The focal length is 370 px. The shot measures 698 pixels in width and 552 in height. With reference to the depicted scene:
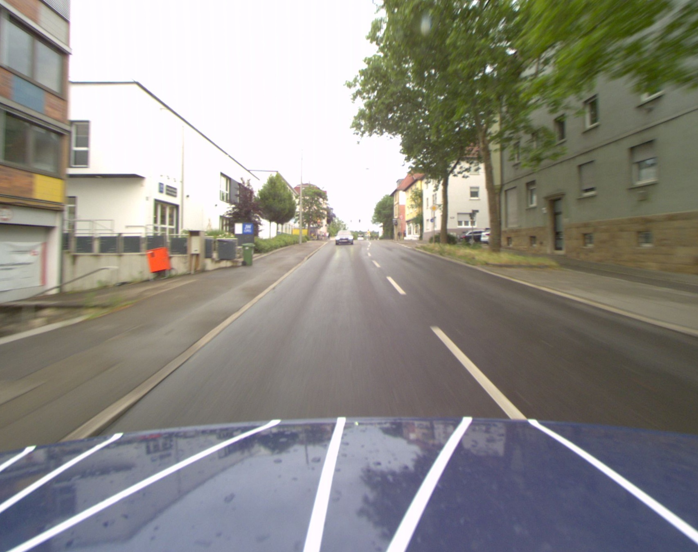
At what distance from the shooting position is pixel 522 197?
24.0 meters

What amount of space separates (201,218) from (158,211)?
6.34 m

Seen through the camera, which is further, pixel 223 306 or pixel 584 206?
pixel 584 206

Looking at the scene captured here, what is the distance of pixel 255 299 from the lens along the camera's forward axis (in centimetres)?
915

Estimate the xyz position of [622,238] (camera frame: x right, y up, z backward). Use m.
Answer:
(11.28, 1.59, -15.55)

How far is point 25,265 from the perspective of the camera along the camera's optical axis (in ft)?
45.7

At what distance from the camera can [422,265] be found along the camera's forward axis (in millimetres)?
16180

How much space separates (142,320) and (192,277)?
765 centimetres

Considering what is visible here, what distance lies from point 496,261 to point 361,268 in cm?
513

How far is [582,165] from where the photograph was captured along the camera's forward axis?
17.7 meters

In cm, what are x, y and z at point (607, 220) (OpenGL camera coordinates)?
(1134, 246, -1641)

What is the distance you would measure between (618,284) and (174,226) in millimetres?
24850

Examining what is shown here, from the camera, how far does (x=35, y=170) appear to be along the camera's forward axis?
14.6 m

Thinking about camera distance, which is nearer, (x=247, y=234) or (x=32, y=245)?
(x=32, y=245)

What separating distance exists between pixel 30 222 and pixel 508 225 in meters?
26.8

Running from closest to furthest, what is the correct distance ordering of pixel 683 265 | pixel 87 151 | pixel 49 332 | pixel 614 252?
pixel 49 332 → pixel 683 265 → pixel 614 252 → pixel 87 151

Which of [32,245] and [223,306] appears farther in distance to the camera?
[32,245]

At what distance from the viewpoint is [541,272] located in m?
13.3

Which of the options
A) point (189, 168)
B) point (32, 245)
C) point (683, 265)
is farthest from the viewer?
point (189, 168)

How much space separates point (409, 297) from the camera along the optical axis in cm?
904

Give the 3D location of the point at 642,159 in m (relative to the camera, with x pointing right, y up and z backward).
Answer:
(11.53, 4.59, -14.42)

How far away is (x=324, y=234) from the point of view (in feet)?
248

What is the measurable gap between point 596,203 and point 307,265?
13567 mm
